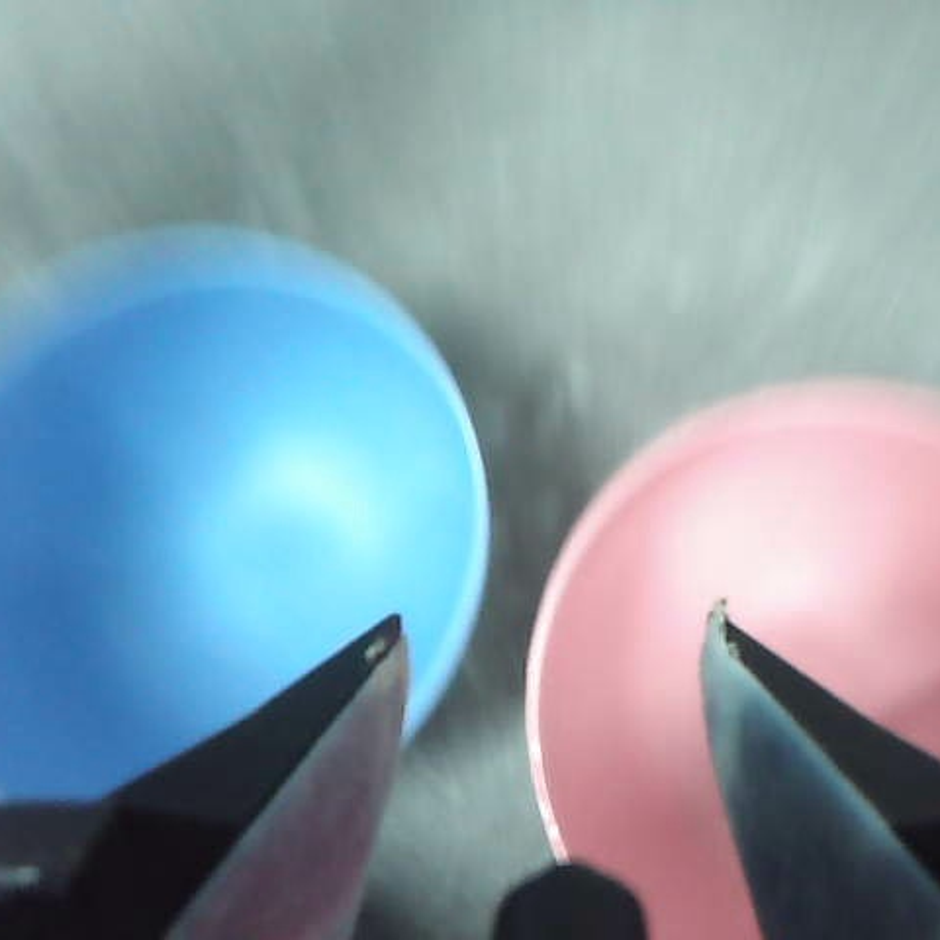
(1) How far to the side of the end effector does the blue bowl @ (169, 508) lie?
a. 4.5 in to the left
b. 4.5 in to the right
Solution: a
(2) For the TCP to reach the red bowl @ (854, 647), what translation is needed in the TCP frame?
a. 3.5 in to the right, then 2.8 in up, then 4.2 in forward
b. 3.5 in to the right, then 2.8 in down, then 4.2 in forward
c. 3.5 in to the left, then 2.8 in down, then 4.2 in forward
d. 3.5 in to the left, then 2.8 in up, then 4.2 in forward
Solution: b
(3) Find the distance between the blue bowl @ (169, 508) and the camera.
a. 10.5 in
b. 18.2 in
Solution: a
